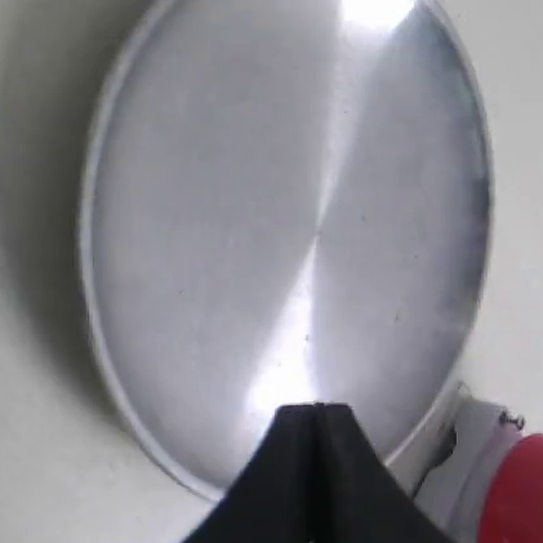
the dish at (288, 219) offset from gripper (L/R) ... left: 1.0 centimetres
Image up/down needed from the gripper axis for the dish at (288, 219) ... up
